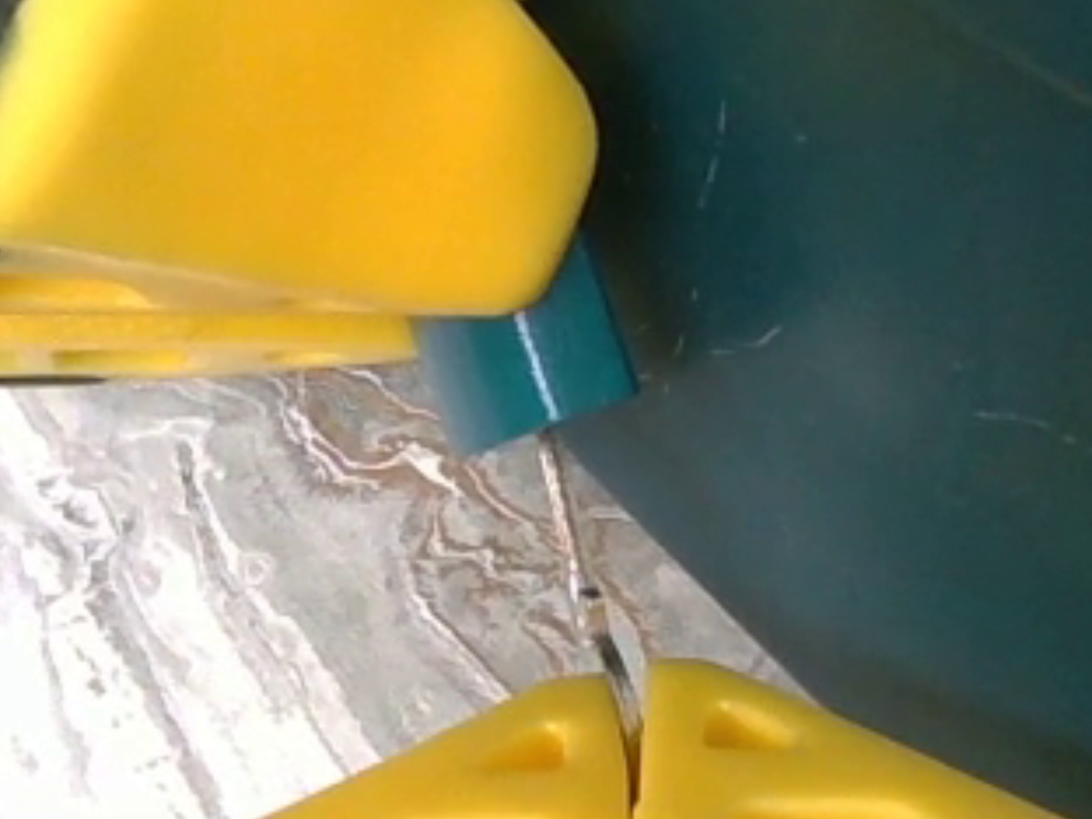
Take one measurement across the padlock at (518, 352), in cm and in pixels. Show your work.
Actual size ≈ 1.5 cm
Edges: (430, 388), (612, 315)
Size in the image = sqrt((612 - 430)^2 + (388 - 315)^2) = 196 px
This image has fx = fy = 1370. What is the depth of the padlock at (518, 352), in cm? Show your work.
Distance from the camera = focal length * actual size / size in the image = 1370 * 1.5 / 196 = 10.5 cm
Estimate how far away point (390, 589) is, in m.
0.183
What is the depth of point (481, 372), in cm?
9.8
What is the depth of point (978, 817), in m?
0.070
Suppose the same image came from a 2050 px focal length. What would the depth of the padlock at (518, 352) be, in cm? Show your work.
Distance from the camera = focal length * actual size / size in the image = 2050 * 1.5 / 196 = 15.7 cm
